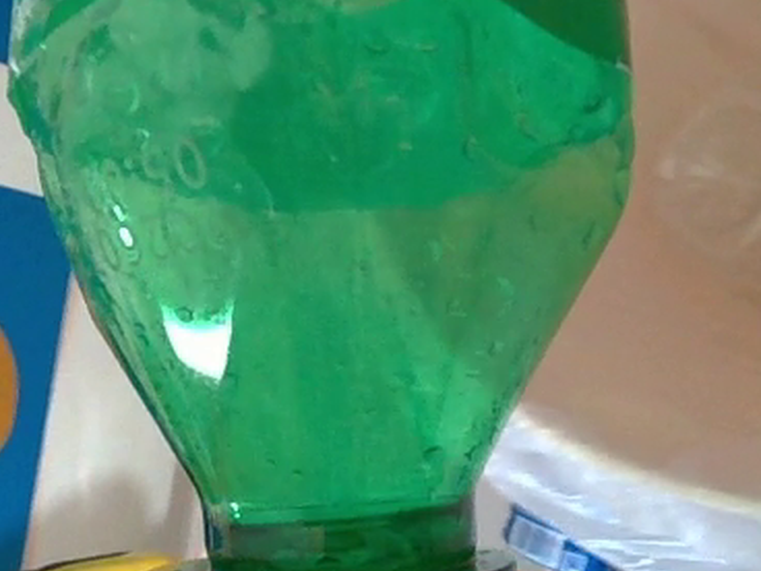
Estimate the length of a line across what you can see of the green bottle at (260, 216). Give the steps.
True size ≈ 5.2 cm
Edges: (56, 216), (617, 216)
Size in pixels = 617 − 56 = 561 px
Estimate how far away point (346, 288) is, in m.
0.066
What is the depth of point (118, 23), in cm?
6.6
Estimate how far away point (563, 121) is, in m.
0.072
